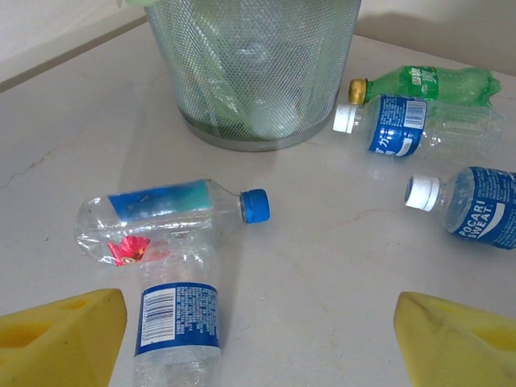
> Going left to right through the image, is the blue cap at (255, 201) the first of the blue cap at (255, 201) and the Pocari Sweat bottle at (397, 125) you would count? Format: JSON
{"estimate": "yes"}
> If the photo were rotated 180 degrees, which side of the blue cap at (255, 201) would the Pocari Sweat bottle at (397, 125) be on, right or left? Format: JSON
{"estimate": "left"}
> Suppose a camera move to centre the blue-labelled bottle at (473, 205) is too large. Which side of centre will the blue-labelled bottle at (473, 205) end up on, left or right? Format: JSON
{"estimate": "left"}
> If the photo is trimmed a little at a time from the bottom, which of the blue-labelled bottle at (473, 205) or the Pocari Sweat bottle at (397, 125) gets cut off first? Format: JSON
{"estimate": "the blue-labelled bottle"}
